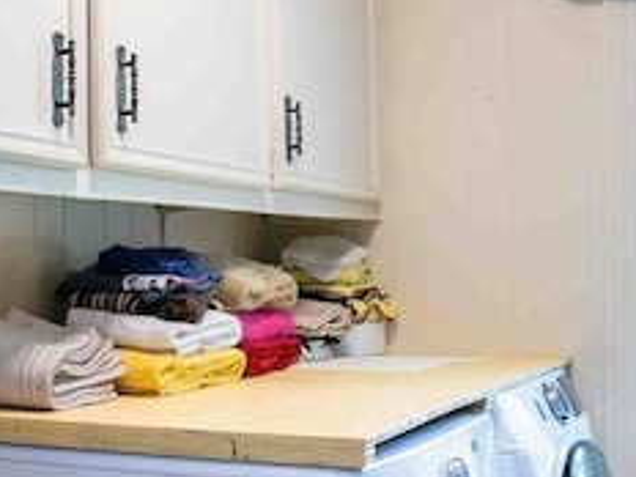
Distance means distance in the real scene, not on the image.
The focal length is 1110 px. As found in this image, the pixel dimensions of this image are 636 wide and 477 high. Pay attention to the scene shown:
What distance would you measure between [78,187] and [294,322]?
1.03 meters

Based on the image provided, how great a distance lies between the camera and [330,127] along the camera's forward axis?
8.61 feet

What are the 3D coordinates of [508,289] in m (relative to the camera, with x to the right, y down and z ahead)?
(0.46, 0.13, 2.90)

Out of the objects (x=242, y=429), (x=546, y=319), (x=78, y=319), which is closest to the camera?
(x=242, y=429)

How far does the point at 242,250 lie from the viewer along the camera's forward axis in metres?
2.92

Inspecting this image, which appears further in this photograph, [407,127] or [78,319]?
[407,127]

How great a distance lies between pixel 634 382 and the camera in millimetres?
2762

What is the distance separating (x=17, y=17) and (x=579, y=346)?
1.75 metres

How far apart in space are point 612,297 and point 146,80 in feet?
4.71

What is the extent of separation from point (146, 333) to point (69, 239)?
1.19 ft

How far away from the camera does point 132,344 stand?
1.92 m

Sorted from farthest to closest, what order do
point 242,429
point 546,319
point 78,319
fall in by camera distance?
point 546,319
point 78,319
point 242,429

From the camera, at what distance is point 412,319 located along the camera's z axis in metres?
2.98

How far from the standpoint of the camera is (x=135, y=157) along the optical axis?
5.80 feet

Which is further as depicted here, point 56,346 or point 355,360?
point 355,360

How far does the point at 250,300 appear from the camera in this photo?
2.41 meters

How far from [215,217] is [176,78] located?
0.88 meters

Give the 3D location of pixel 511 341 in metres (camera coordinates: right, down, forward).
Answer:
(0.47, 0.26, 2.89)

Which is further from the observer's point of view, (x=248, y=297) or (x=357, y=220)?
(x=357, y=220)

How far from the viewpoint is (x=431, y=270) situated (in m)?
2.97

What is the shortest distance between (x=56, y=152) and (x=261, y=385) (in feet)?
2.34

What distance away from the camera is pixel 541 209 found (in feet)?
9.45

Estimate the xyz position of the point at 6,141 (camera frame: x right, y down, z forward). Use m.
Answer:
(-0.43, -0.14, 1.49)
